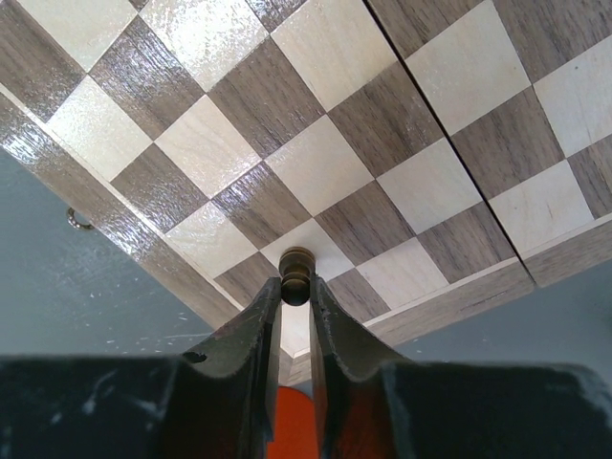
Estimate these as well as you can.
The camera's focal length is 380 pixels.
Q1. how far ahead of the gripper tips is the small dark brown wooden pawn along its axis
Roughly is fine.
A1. approximately 1 centimeter

